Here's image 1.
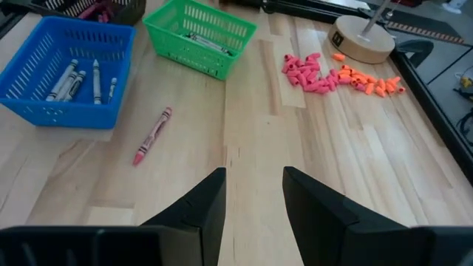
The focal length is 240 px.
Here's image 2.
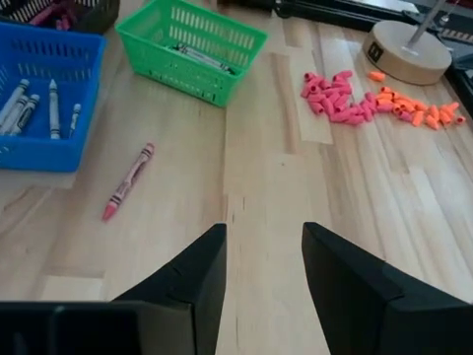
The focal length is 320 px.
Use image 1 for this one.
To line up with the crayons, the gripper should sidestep left.
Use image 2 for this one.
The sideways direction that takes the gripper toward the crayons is left.
